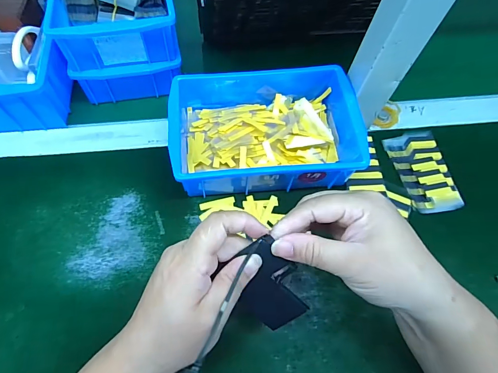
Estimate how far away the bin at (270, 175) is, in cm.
38.1
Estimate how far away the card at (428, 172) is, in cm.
38.6
